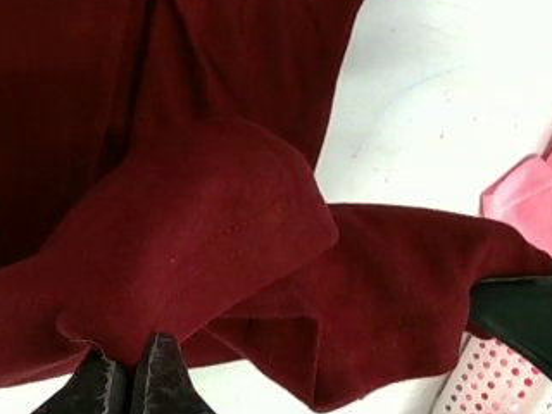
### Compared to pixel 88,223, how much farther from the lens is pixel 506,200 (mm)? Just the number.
358

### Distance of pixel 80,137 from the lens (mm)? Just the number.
254

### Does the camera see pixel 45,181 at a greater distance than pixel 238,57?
no

